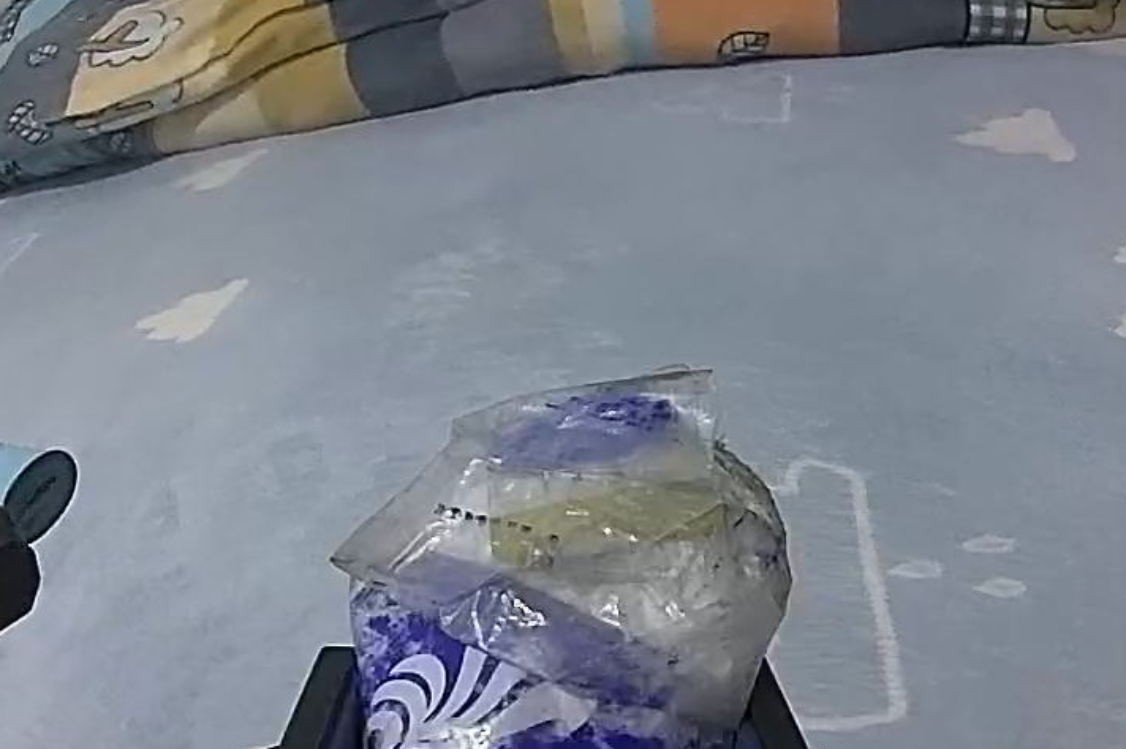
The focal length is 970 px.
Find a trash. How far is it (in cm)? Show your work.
Position in the image: (573, 593)
Edge pixels: (361, 711), (741, 714)
Size in pixels = √((741 − 361)² + (714 − 711)²) = 380 px
Physical size ≈ 4.3 cm
Depth = focal length × physical size ÷ size in pixels = 970 × 4.3 ÷ 380 = 11.0 cm
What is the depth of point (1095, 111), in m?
0.610
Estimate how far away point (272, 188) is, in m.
0.780
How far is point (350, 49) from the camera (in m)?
0.867
